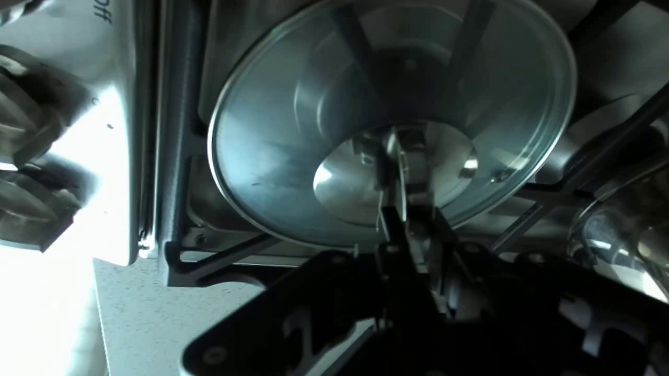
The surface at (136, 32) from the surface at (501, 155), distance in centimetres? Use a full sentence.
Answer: The actual distance between the surface at (136, 32) and the surface at (501, 155) is close to 17.8 cm.
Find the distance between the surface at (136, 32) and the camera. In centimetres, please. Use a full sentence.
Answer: From the viewpoint of this photo, the surface at (136, 32) is 16.3 cm away.
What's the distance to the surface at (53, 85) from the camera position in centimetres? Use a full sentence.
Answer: The surface at (53, 85) is at a depth of 17.8 cm.
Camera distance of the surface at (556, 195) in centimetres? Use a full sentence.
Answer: The depth of the surface at (556, 195) is 26.4 cm.
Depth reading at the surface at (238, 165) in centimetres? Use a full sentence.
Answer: The photo places the surface at (238, 165) at a depth of 18.2 cm.
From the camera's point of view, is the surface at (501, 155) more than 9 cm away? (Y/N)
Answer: Y
